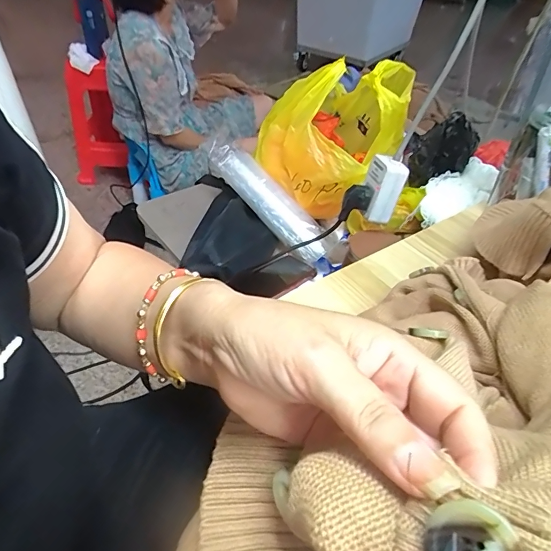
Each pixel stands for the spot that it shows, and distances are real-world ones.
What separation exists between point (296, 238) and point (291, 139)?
0.183 metres

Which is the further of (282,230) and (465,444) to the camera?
(282,230)

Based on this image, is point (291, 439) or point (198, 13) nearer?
point (291, 439)

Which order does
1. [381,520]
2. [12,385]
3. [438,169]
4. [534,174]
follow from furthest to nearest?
[438,169] → [534,174] → [12,385] → [381,520]

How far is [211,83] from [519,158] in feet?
6.225

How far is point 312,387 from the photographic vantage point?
0.512ft

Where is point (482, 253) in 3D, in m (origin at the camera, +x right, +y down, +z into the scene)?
(0.226, -0.024, 0.451)

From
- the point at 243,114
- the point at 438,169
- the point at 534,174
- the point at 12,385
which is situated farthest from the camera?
the point at 243,114

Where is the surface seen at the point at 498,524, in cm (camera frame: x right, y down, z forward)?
(6.3, 7.0, 11.6)

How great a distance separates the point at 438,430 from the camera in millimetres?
160

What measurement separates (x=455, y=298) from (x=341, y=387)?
254mm

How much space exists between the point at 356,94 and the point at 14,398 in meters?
0.771

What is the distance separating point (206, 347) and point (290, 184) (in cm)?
61.2

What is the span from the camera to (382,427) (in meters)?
0.146

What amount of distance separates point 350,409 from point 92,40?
1.872 meters

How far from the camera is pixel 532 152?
0.515 m

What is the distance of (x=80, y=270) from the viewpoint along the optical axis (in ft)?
0.991

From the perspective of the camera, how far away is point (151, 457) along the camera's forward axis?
0.275 meters

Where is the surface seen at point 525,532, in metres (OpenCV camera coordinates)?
(0.070, 0.072, 0.116)

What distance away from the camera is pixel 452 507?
123mm

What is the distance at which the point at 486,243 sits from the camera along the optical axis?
0.459 m

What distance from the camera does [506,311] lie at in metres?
0.327

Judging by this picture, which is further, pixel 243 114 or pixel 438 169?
pixel 243 114
